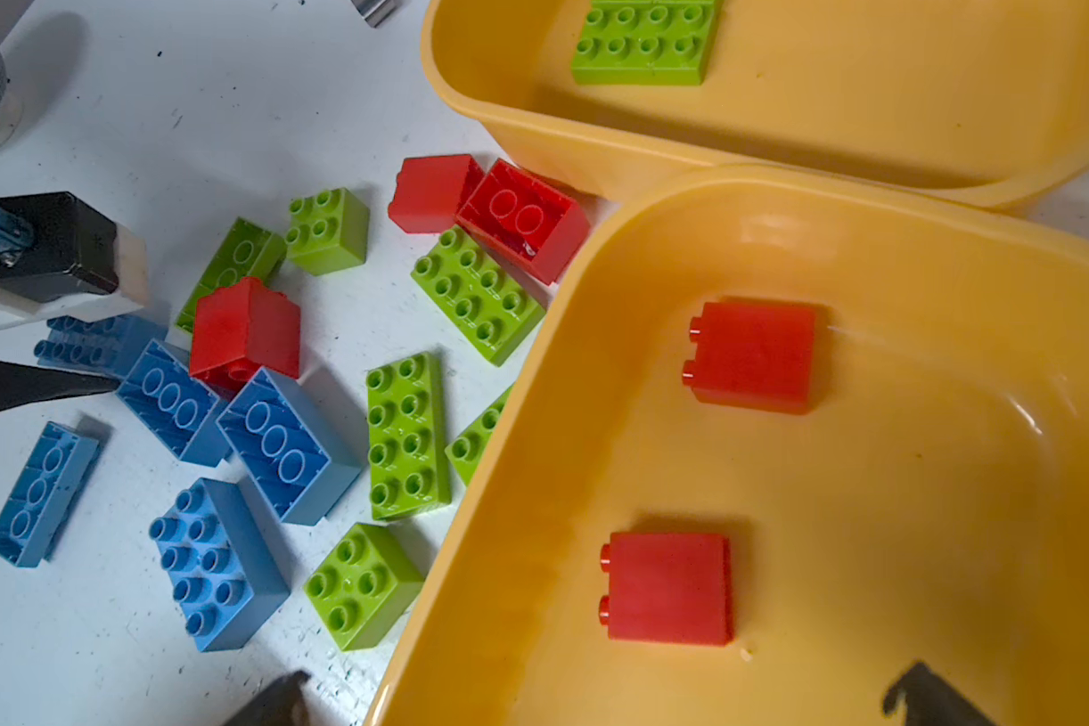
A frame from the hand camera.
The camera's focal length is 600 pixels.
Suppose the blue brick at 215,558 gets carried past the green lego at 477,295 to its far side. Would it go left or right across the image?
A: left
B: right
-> B
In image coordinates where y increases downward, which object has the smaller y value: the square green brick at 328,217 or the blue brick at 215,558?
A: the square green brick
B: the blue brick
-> A
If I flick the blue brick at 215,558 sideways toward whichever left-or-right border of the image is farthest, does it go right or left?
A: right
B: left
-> A
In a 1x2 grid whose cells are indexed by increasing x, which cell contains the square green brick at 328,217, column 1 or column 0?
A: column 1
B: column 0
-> B
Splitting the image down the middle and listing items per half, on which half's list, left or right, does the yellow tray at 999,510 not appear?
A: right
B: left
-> B
